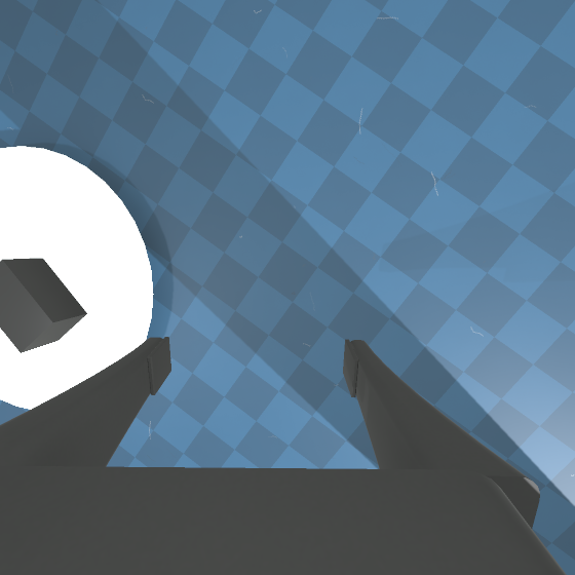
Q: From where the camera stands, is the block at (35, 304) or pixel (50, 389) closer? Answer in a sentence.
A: The block at (35, 304) and pixel (50, 389) differ in depth, and the closer of them is the block at (35, 304).
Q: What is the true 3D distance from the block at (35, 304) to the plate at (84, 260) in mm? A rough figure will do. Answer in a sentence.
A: The distance from the block at (35, 304) to the plate at (84, 260) is 46 mm.
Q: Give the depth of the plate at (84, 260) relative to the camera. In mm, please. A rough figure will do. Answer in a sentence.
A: The plate at (84, 260) sits 255 mm from the camera.
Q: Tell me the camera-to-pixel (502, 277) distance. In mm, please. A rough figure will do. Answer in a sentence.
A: Pixel (502, 277) is at a depth of 217 mm.
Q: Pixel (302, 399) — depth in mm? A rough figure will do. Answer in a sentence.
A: Looking through the camera, pixel (302, 399) is about 247 mm away.
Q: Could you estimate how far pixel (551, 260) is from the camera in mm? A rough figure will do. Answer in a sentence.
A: Seen from the camera, pixel (551, 260) lies at a depth of 211 mm.
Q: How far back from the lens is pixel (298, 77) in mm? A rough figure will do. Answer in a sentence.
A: The estimated depth of pixel (298, 77) from the camera is 220 mm.
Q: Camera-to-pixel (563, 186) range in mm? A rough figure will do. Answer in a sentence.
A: The distance from the camera to pixel (563, 186) is 205 mm.
